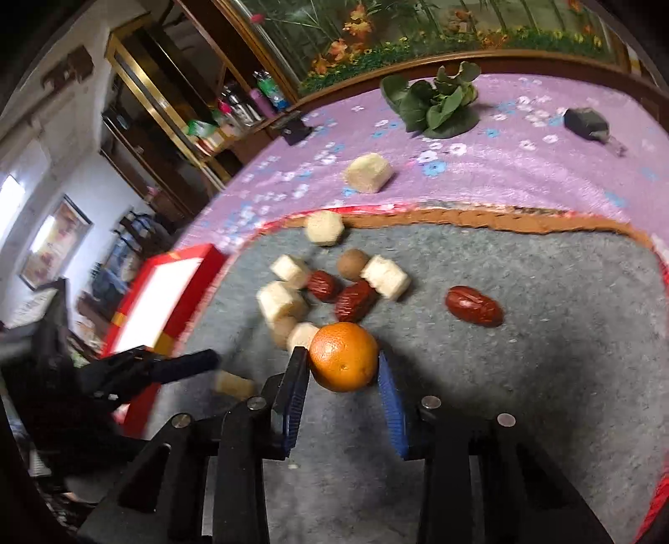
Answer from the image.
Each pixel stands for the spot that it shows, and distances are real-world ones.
Q: Report the point-to-point distance between the point at (121, 274) and the point at (413, 463). No need to be exact. Reply in plain English.
A: The distance separating the point at (121, 274) and the point at (413, 463) is roughly 3413 millimeters.
Q: Report the point-to-point distance between the point at (443, 123) and the point at (247, 171). No need to be exact. Reply in plain English.
A: The distance separating the point at (443, 123) and the point at (247, 171) is roughly 455 millimeters.
Q: Report the point-to-point distance between the point at (145, 206) and the point at (145, 209). No need to be exact. Reply in plain English.
A: The distance separating the point at (145, 206) and the point at (145, 209) is roughly 73 millimeters.
Q: between the point at (385, 278) and the point at (145, 209) which is further from camera
Reply in plain English.
A: Comparing the point at (385, 278) with the point at (145, 209), the object at greater depth is the point at (145, 209).
Q: For this image, determine the depth of the point at (121, 274). No need to be exact. Reply in plain English.
A: The point at (121, 274) lies at roughly 2231 millimeters from the camera.
